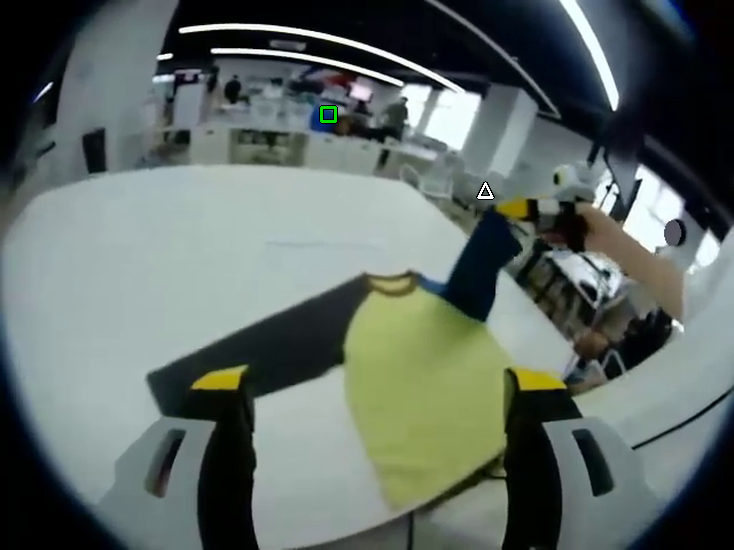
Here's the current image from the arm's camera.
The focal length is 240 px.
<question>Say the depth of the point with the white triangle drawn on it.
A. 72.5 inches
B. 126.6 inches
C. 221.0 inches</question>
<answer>B. 126.6 inches</answer>
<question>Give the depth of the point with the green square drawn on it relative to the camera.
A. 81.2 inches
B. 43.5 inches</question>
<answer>A. 81.2 inches</answer>
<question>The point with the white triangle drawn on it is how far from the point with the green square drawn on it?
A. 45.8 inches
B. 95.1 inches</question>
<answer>B. 95.1 inches</answer>
